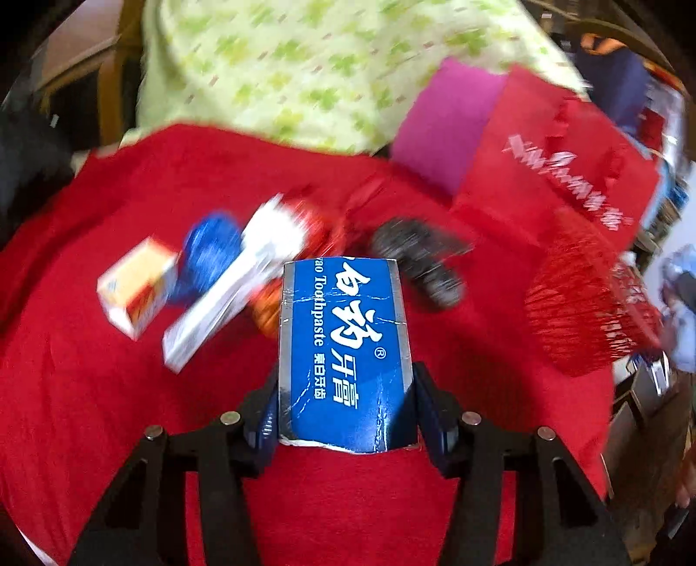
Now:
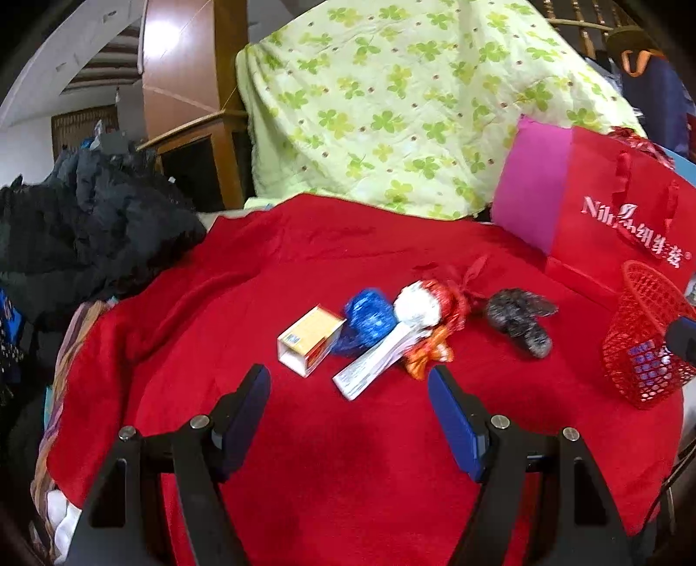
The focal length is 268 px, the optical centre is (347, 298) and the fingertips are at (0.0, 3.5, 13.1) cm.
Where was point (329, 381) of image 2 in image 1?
[159, 343]
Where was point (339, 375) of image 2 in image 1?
[166, 333]
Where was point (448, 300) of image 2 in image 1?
[318, 228]
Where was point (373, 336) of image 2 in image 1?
[210, 276]
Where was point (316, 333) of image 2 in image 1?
[141, 277]
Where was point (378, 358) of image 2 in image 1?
[209, 307]
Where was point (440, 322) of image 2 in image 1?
[301, 256]
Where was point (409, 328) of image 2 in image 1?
[254, 263]
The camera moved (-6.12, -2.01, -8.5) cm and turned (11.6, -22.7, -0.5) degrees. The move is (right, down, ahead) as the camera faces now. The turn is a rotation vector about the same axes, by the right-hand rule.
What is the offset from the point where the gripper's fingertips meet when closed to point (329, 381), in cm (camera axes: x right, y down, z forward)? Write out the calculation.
Same point in image 1: (159, 343)
Lens distortion: too large to triangulate
Depth by eye ~ 31.9 cm
Right of the camera ~ -2.2 cm
Down from the camera ~ 10.3 cm
Offset = (right, down, depth) - fingertips = (-2.2, 10.3, 31.9) - (0.0, 3.5, 13.1) = (-2.2, 6.8, 18.8) cm
If I closed now, would that point be between the fingertips? no
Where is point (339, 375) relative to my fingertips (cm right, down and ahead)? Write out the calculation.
Same point in image 1: (166, 333)
Lens distortion: too large to triangulate
Depth by eye ~ 30.6 cm
Right of the camera ~ -1.0 cm
Down from the camera ~ 9.0 cm
Offset = (right, down, depth) - fingertips = (-1.0, 9.0, 30.6) - (0.0, 3.5, 13.1) = (-1.0, 5.5, 17.5) cm
If I closed now, would that point be between the fingertips? no
